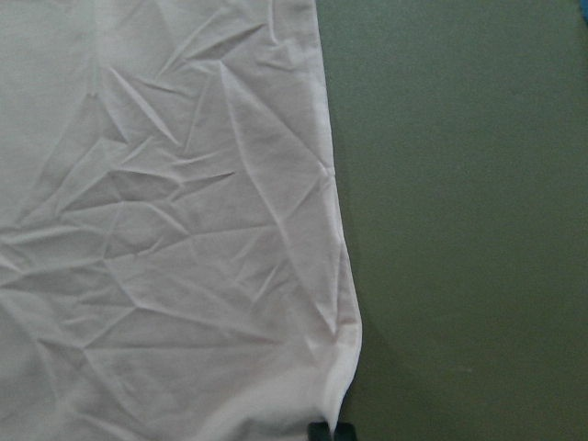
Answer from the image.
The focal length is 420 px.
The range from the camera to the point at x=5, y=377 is 19.5 centimeters.
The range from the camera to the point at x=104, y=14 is 21.1 centimeters.
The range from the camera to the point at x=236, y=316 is 19.1 centimeters.
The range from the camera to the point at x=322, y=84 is 20.0 centimeters.
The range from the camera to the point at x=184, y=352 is 19.1 centimeters.
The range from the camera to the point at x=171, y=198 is 19.9 centimeters.
